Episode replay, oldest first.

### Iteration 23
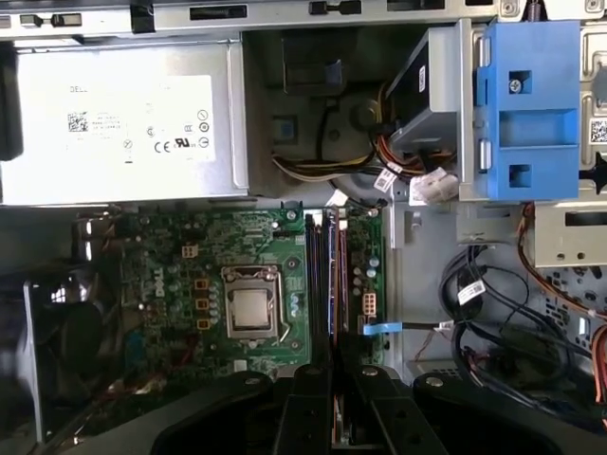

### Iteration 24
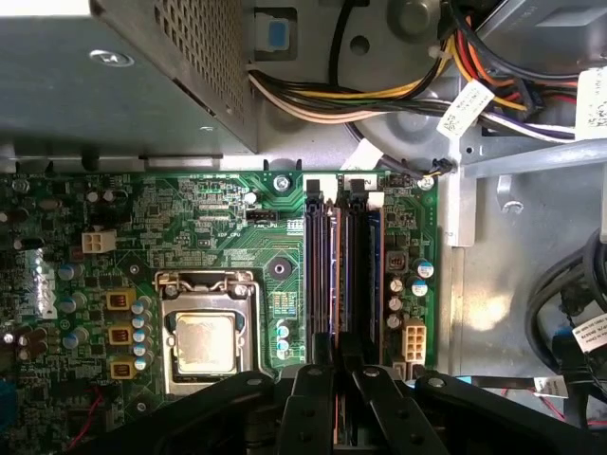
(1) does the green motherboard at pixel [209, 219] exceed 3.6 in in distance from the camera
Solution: yes
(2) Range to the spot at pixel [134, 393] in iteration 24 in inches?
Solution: 7.8 in
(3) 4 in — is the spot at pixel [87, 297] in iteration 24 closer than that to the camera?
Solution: no
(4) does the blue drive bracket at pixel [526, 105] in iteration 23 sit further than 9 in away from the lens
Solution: no
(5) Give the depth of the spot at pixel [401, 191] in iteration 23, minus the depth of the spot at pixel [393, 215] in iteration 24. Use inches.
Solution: 5.7 in
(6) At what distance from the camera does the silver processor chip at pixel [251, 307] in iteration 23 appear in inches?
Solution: 13.2 in
